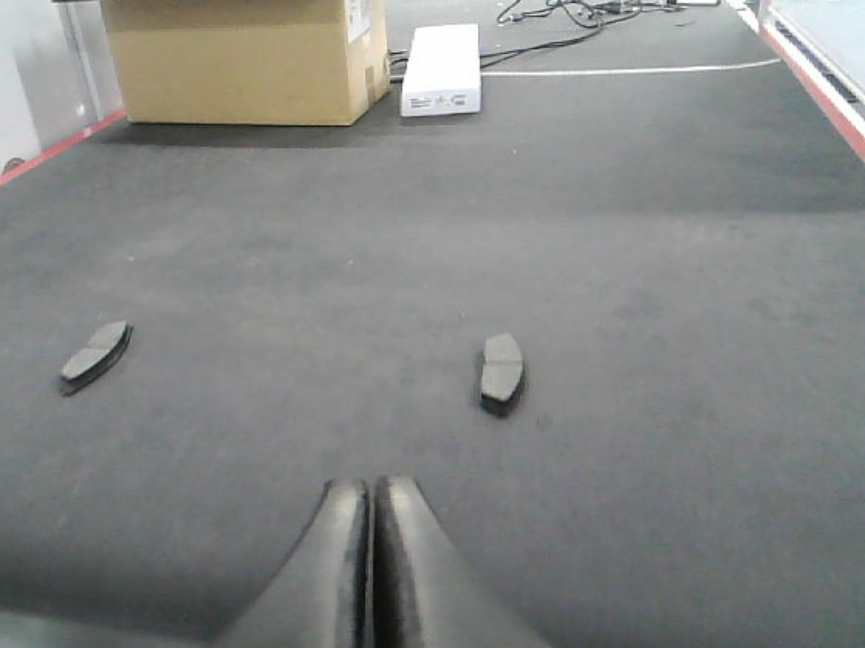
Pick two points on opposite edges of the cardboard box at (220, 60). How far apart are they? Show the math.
True span ≈ 50.2 cm
Edge pixels: (115, 60), (387, 60)
Apparent span = 387 - 115 = 272 px
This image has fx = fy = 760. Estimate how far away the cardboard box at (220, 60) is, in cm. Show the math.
Depth = focal length · true span / apparent span = 760 · 50.2 / 272 = 140.3 cm
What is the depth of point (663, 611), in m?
0.451
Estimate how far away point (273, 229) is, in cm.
98.1
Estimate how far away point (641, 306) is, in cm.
73.4
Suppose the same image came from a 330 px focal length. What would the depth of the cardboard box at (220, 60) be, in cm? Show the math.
Depth = focal length · true span / apparent span = 330 · 50.2 / 272 = 60.9 cm
